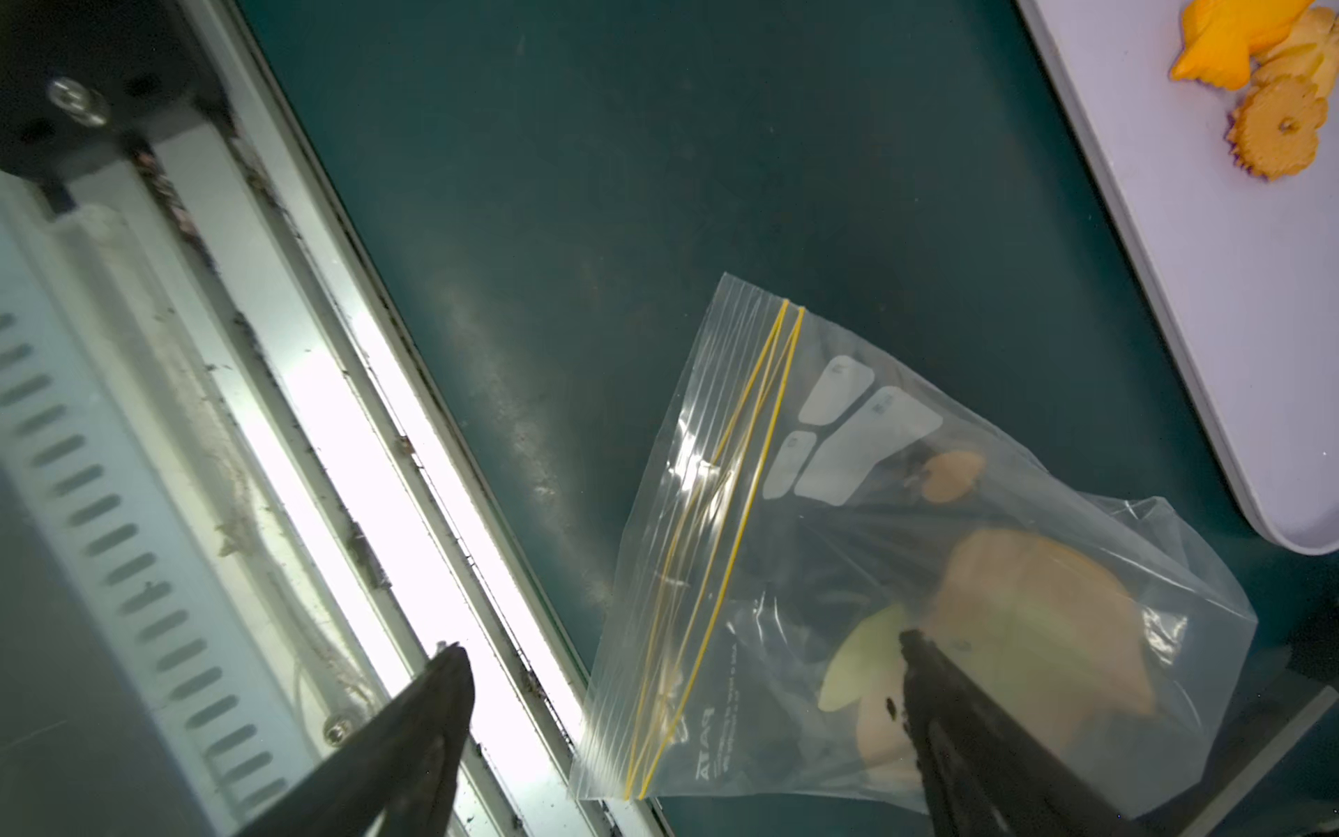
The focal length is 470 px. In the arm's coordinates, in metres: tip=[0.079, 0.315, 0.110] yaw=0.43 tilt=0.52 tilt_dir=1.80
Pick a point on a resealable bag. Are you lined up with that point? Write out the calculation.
Resealable bag: pixel (844, 515)
Going straight down, the gripper lands at: (662, 551)
Gap right in the image: about 0.077 m
Gap up in the image: about 0.012 m
Image right, in the arm's axes = (cos(yaw), sin(yaw)) = (cos(0.43), sin(0.43)) = (0.909, 0.417)
Image up, in the arm's axes = (-sin(yaw), cos(yaw)) = (-0.417, 0.909)
Move = gap right * image right + gap up * image up = 0.077 * (0.909, 0.417) + 0.012 * (-0.417, 0.909) = (0.065, 0.043) m
Target = tip + move = (0.079, 0.315) + (0.065, 0.043) = (0.144, 0.358) m
Length of the move = sqrt(0.065^2 + 0.043^2) = 0.078 m
Lined up (within 0.02 m)? 0.078 >= 0.02, so no
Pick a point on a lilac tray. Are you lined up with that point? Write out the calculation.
Lilac tray: pixel (1229, 239)
Going straight down, the gripper lands at: (662, 551)
Gap right in the image: about 0.272 m
Gap up in the image: about 0.133 m
Image right, in the arm's axes = (cos(yaw), sin(yaw)) = (cos(0.43), sin(0.43)) = (0.909, 0.417)
Image up, in the arm's axes = (-sin(yaw), cos(yaw)) = (-0.417, 0.909)
Move = gap right * image right + gap up * image up = 0.272 * (0.909, 0.417) + 0.133 * (-0.417, 0.909) = (0.192, 0.234) m
Target = tip + move = (0.079, 0.315) + (0.192, 0.234) = (0.271, 0.549) m
Length of the move = sqrt(0.192^2 + 0.234^2) = 0.303 m
Lined up (within 0.02 m)? 0.303 >= 0.02, so no
